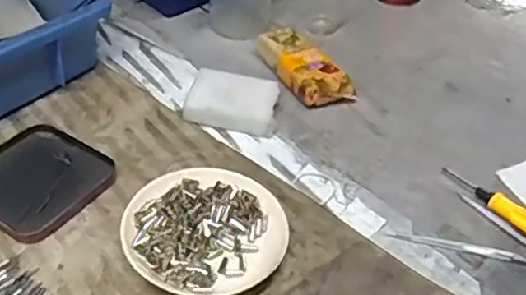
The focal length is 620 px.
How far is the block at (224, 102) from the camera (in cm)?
59.2
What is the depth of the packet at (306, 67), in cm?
62.8
